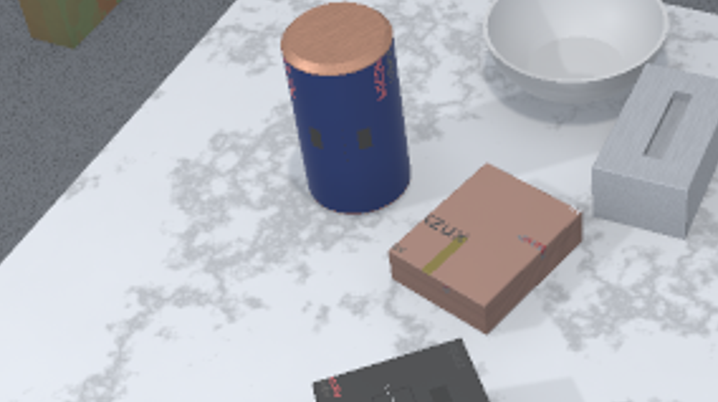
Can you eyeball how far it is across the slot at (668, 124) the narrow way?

0.012 m

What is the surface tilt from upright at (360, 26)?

90 deg

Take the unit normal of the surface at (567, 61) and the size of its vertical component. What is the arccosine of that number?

0 deg

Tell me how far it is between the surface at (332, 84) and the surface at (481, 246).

0.127 m

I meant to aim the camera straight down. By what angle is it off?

46 deg

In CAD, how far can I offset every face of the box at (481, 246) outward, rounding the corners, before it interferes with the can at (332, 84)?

0.039 m

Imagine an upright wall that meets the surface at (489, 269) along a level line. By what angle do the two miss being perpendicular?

0 deg

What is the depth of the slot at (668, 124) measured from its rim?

0.007 m

